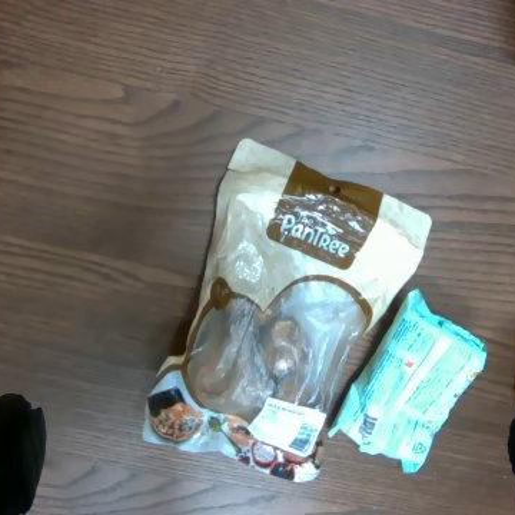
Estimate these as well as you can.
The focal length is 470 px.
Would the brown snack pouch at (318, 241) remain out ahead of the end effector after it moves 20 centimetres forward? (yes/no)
Yes.

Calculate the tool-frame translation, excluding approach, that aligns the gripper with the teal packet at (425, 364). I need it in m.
Right: 0.119 metres, down: 0.145 metres.

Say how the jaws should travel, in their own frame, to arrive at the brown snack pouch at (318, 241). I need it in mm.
Right: 41 millimetres, down: 64 millimetres, forward: 238 millimetres.

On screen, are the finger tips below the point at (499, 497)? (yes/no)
No.

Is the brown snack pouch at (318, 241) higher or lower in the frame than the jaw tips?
Higher.

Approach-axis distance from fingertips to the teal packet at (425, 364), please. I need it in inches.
Approx. 7.8 inches.

